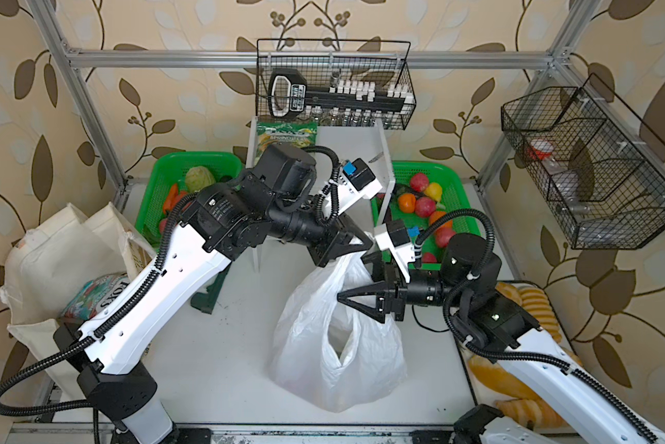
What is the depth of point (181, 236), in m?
0.433
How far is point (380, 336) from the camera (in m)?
0.641
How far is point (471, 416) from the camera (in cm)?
68.0
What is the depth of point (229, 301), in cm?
96.5
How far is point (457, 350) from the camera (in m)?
0.868
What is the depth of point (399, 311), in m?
0.569
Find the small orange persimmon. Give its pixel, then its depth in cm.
(407, 202), 110.3 cm
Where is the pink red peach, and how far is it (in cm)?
(426, 207), 108.2 cm
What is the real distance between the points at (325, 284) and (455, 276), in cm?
18.5
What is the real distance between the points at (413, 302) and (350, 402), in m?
0.301
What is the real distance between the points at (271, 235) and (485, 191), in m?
1.029
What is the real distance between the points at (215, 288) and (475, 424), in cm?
61.7
